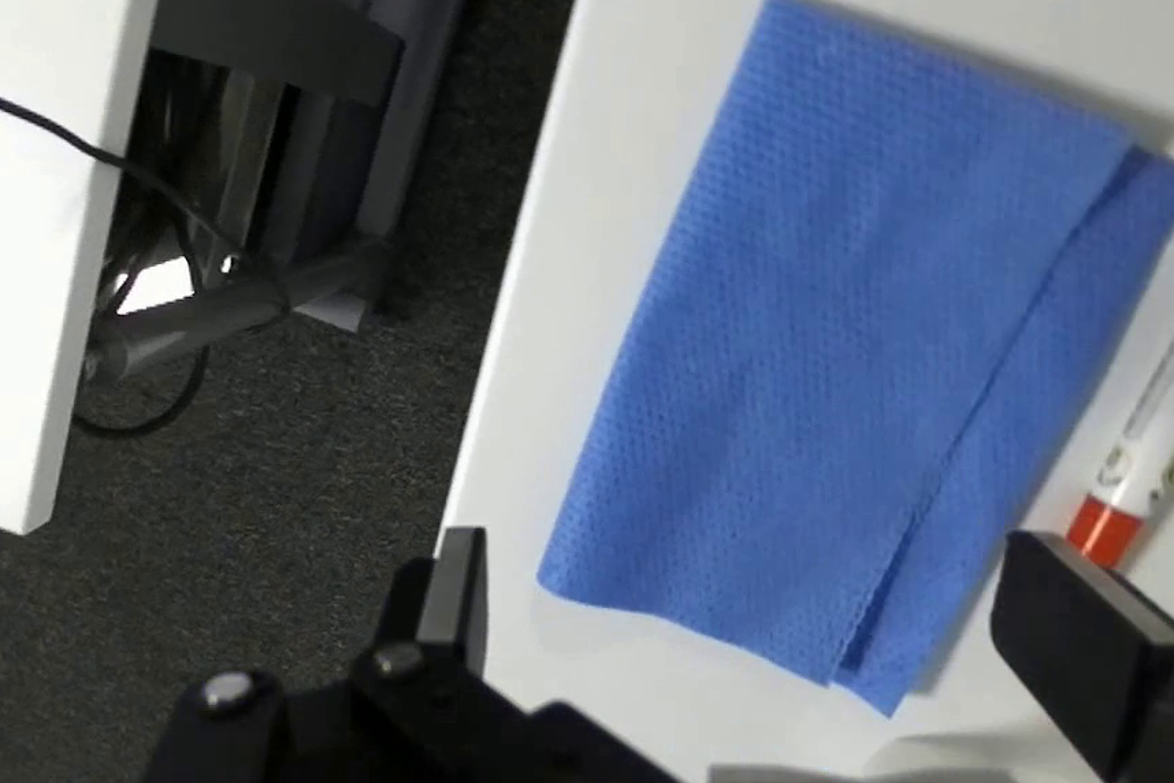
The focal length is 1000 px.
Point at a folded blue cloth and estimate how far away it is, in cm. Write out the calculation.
Pixel: (868, 355)
Opposite edges: (748, 650), (989, 71)
Size in the image = sqrt((989 - 748)^2 + (650 - 71)^2) = 627 px
Real size: about 19.1 cm
Depth = focal length * real size / size in the image = 1000 * 19.1 / 627 = 30.5 cm
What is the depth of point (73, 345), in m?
0.52
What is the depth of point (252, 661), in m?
1.47
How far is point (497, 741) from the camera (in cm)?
9.7
